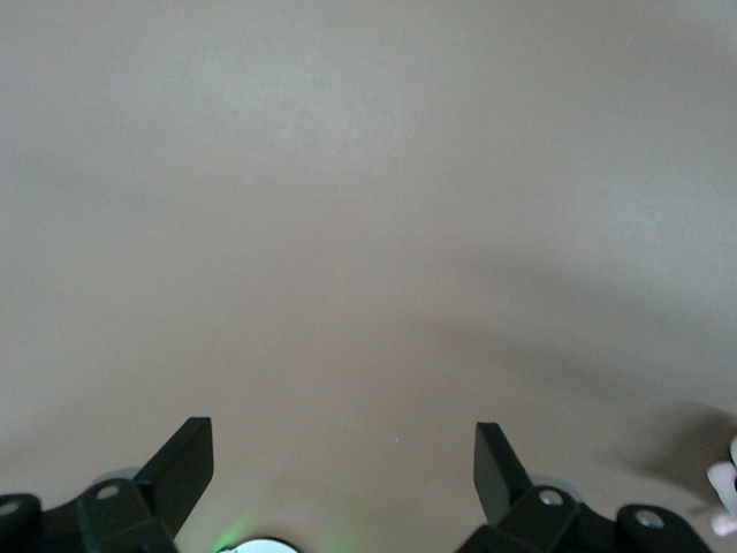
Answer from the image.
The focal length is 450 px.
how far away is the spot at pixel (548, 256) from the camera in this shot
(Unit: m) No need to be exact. The depth is 0.56 meters.
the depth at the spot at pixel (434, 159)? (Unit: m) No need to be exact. Roughly 0.55 meters from the viewpoint.
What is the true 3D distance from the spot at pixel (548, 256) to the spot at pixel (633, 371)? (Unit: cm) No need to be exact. roughly 19 centimeters
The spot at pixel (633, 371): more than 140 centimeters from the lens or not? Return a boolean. false
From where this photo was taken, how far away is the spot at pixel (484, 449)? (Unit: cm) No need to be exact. Roughly 14 centimeters.
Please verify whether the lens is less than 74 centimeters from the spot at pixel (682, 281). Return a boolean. true
